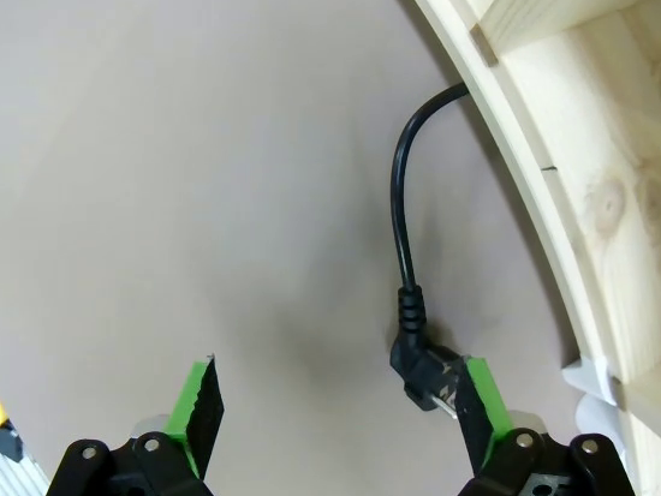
[request] Distance of the plug near (x=423, y=375) from the lens?
[reply] The plug near (x=423, y=375) sits 21.8 cm from the camera.
[request] hey which is further back, the spot at (x=221, y=292) or the spot at (x=614, y=64)
[reply] Between the spot at (x=221, y=292) and the spot at (x=614, y=64), the greater distance from the camera belongs to the spot at (x=221, y=292).
[request] Distance of the spot at (x=49, y=456) from the lens?
[reply] Relative to the camera, the spot at (x=49, y=456) sits at a depth of 27.2 cm.
[request] Quick one: depth of the spot at (x=563, y=179)?
[reply] Measured from the camera, the spot at (x=563, y=179) is 16.8 cm away.
[request] Please estimate how far the spot at (x=137, y=275) lies from the plug near (x=423, y=375).
[reply] The direct distance between the spot at (x=137, y=275) and the plug near (x=423, y=375) works out to 18.0 cm.
[request] Is distance camera to the spot at (x=572, y=470) smaller than 17 cm?
[reply] Yes
[request] Camera-to-spot at (x=137, y=275) range?
[reply] The camera is separated from the spot at (x=137, y=275) by 25.3 cm.
[request] is the camera less than 50 cm away from the spot at (x=272, y=436)
[reply] Yes
